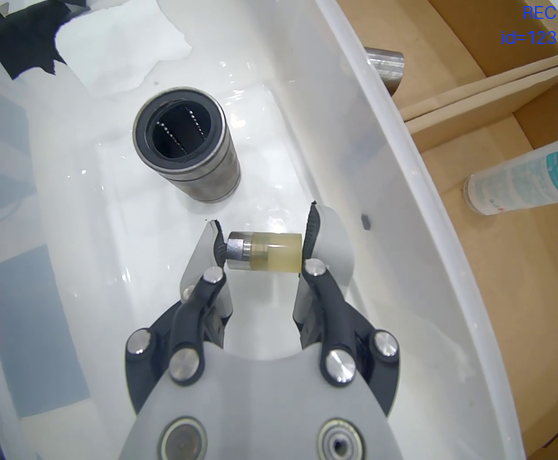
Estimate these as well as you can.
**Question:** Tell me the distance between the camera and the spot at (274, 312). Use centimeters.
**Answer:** 16.4

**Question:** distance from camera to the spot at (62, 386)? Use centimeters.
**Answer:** 15.7

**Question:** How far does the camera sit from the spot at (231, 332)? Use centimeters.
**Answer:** 16.3

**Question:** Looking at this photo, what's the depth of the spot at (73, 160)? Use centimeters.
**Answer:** 18.1

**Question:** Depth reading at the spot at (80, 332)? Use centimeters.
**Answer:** 16.2

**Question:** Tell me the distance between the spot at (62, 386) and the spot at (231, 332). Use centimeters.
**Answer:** 15.2

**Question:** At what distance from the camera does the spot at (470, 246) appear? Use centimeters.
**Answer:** 16.6

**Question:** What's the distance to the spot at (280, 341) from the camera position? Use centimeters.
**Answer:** 16.1

